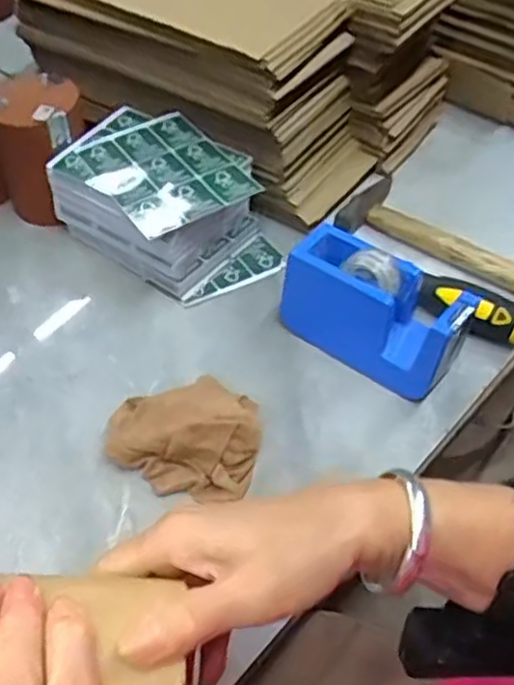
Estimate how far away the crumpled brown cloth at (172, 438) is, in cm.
47.2
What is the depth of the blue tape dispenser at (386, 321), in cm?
50.3
